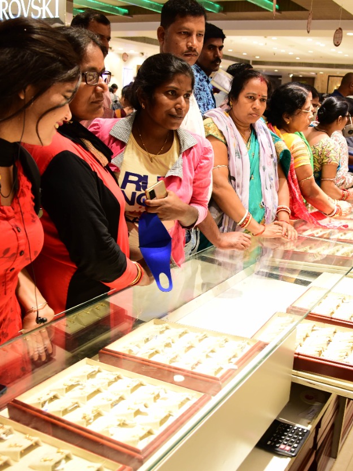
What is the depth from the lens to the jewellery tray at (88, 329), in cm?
146.7
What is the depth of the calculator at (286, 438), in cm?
176.0
